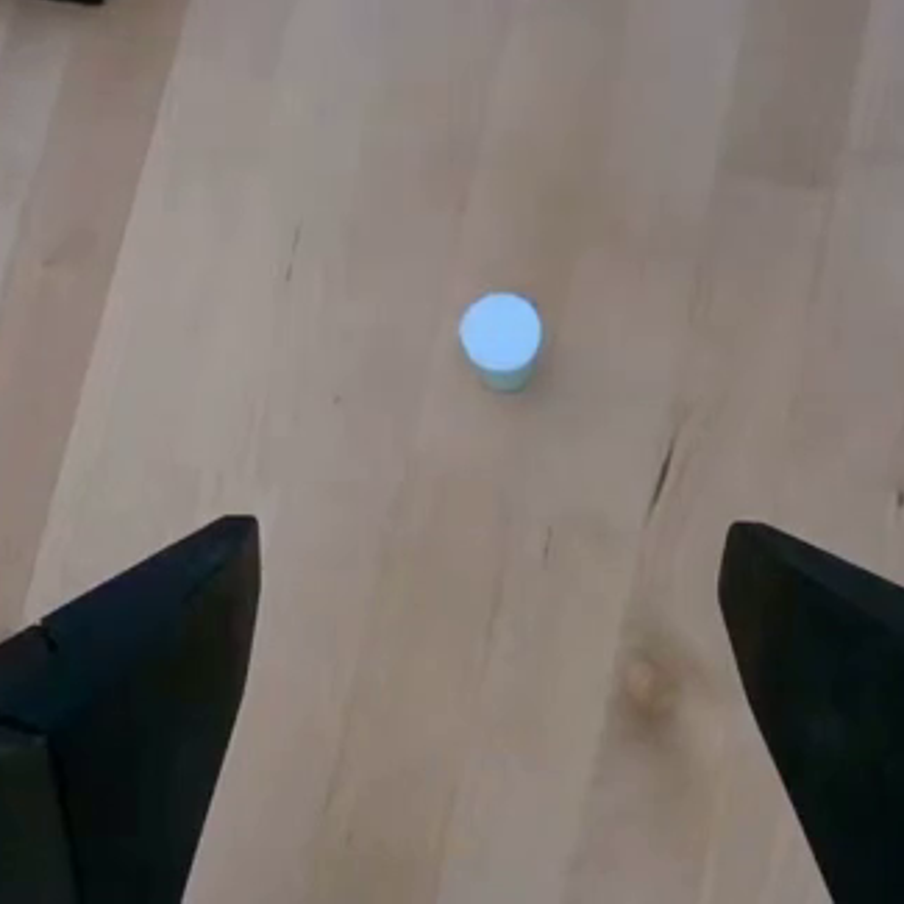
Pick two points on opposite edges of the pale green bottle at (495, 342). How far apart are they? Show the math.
Actual size: about 2.7 cm
Edges: (460, 342), (541, 342)
Size in the image = 541 - 460 = 81 px
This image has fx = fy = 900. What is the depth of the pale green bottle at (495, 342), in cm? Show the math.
Depth = focal length * actual size / size in the image = 900 * 2.7 / 81 = 30.0 cm
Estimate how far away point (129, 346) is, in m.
0.379
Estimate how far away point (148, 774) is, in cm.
7.5
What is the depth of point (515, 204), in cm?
36.7
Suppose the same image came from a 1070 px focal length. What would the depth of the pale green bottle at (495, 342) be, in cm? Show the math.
Depth = focal length * actual size / size in the image = 1070 * 2.7 / 81 = 35.7 cm
